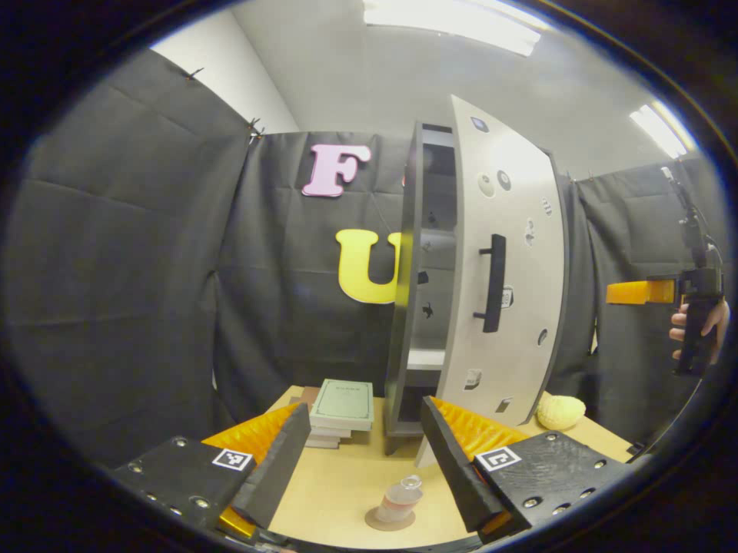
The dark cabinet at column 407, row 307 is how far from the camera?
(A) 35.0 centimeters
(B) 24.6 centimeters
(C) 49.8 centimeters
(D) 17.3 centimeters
C
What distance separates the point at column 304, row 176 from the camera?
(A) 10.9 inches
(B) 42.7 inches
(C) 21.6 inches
B
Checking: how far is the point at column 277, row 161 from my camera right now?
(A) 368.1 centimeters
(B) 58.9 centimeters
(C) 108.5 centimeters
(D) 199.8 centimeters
C
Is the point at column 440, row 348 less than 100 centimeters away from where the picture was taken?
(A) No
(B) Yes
B
